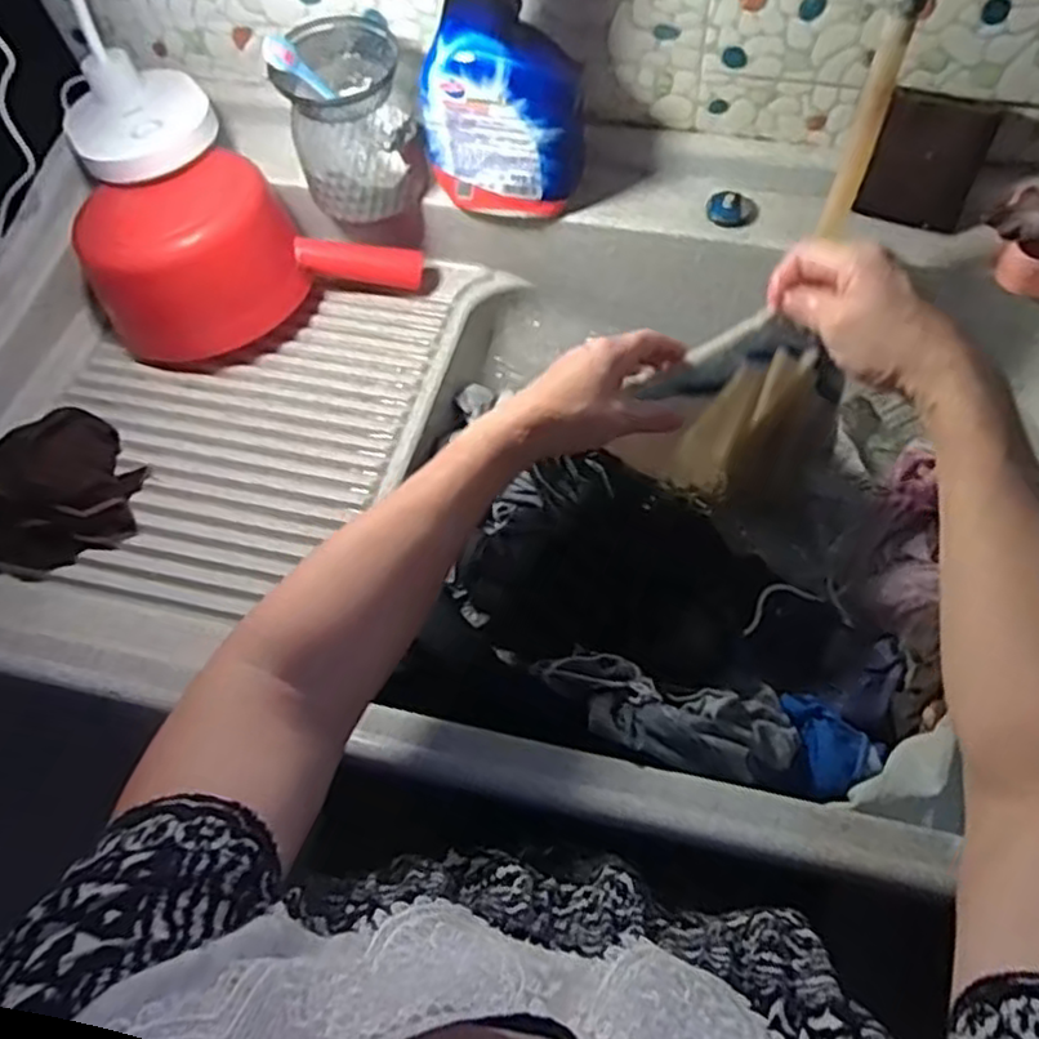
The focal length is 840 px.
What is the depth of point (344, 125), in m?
0.654
